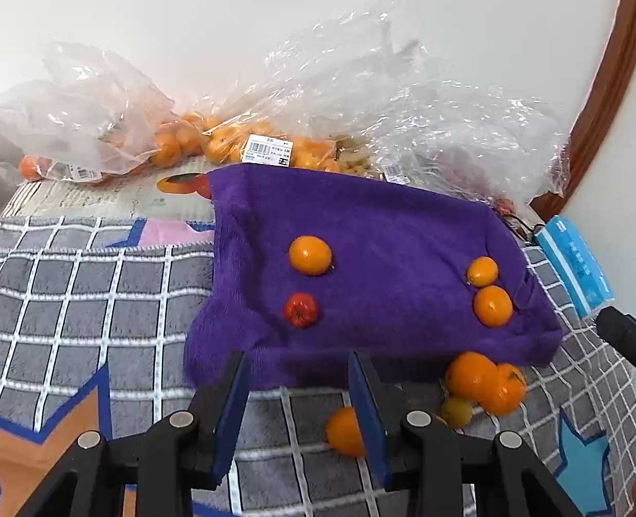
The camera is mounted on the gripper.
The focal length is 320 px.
The vector from the small red tomato seen at (301,309) to the surface at (460,305) has a length of 17.0 cm.
From the lens, the small red tomato seen at (301,309) is about 21.5 cm away.
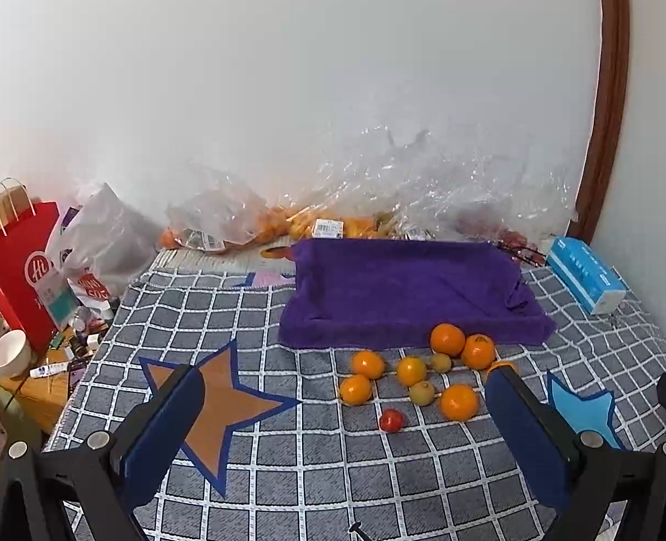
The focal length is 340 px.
The vector from the small red tomato seen at (391,419) to the purple towel-lined tray seen at (406,294) has a length of 22.5 cm.
From the lens, the surface at (193,517) is about 21.4 cm away.
